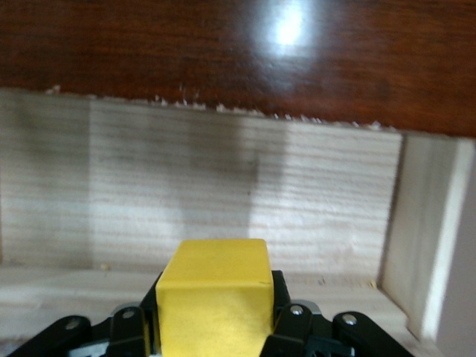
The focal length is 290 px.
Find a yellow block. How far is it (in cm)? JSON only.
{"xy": [213, 289], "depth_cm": 12.2}
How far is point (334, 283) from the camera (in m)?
0.23
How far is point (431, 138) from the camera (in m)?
0.19
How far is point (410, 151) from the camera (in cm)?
20.8
